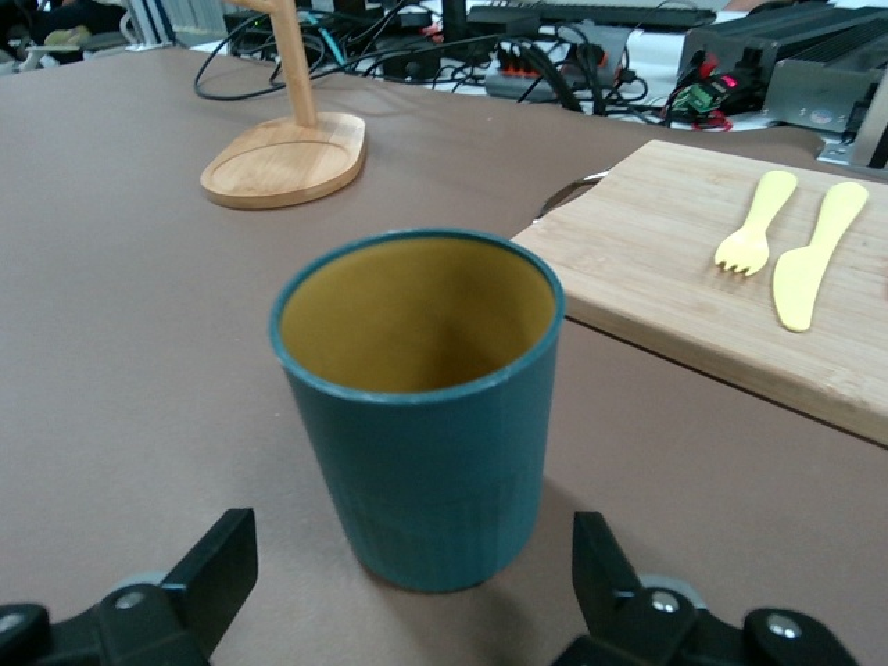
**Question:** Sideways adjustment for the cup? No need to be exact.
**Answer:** Right 3 millimetres

